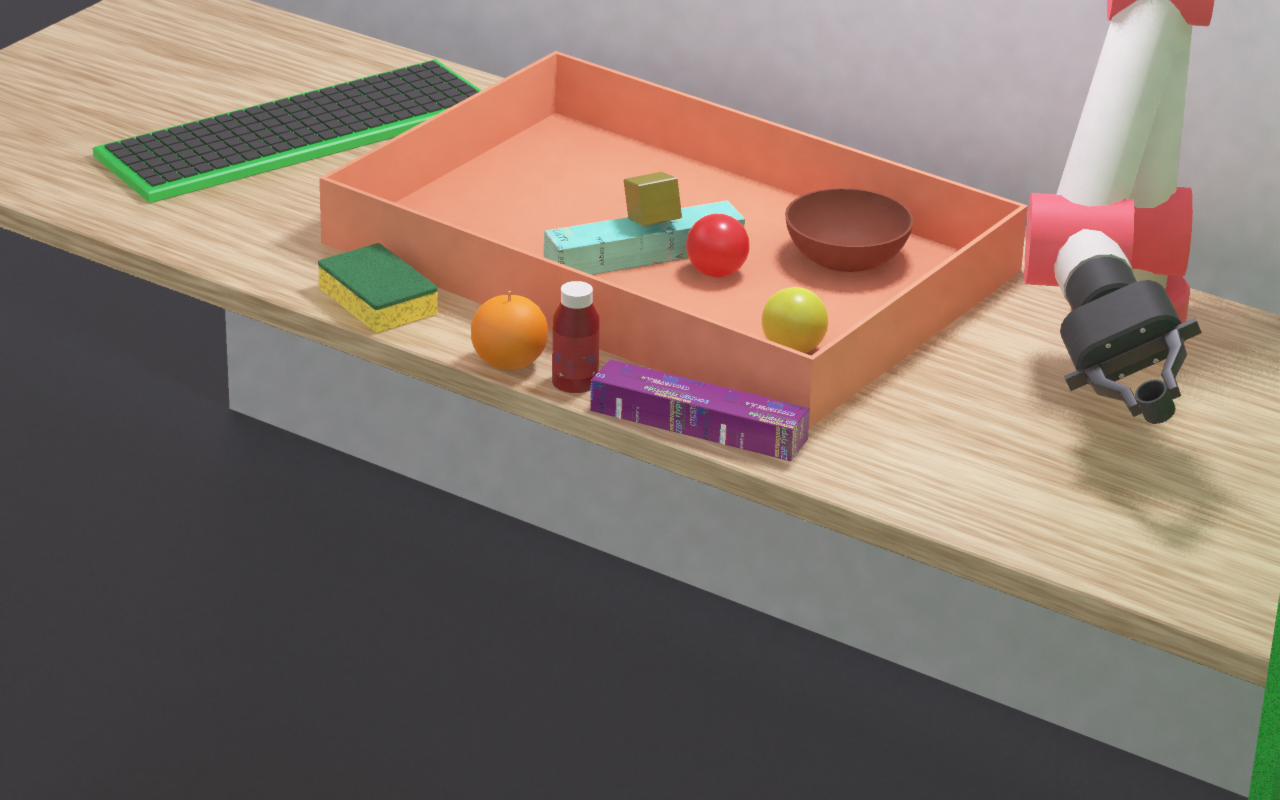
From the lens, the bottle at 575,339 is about 3.0 m away.
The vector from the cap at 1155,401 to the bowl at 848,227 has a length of 0.6 m.
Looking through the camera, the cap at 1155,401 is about 2.9 m away.
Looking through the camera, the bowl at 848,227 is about 3.4 m away.
